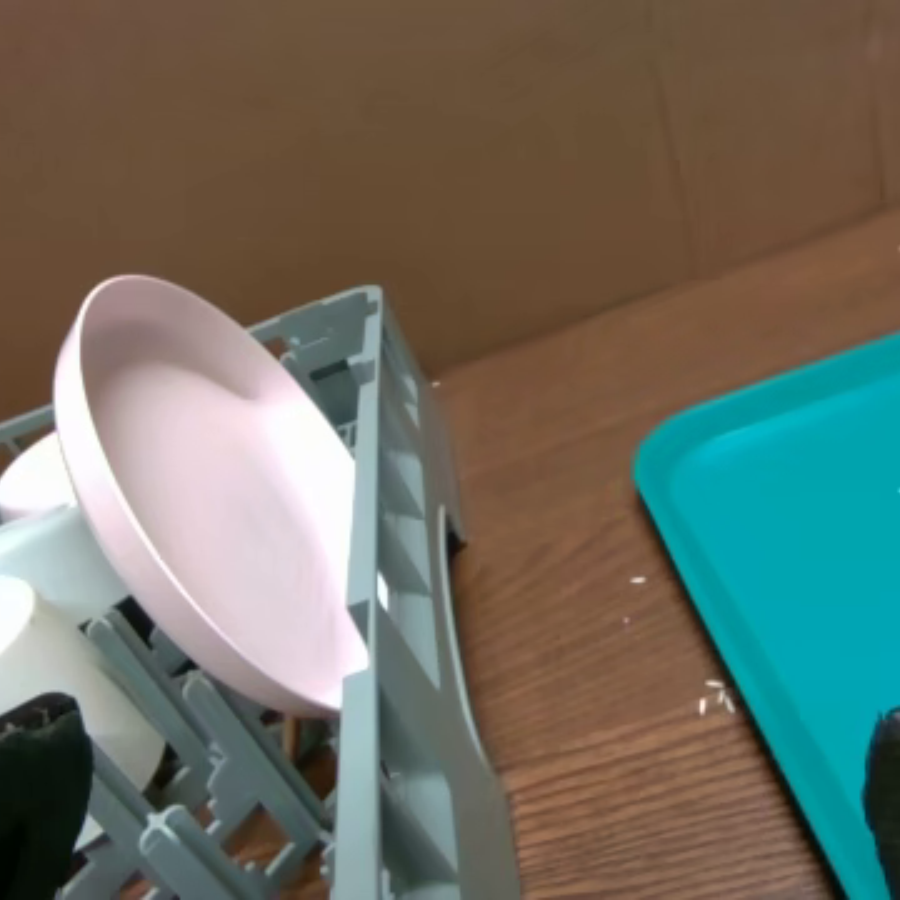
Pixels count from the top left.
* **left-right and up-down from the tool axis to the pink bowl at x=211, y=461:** 10.3 cm to the left / 6.8 cm down
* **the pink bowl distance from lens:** 31.1 cm
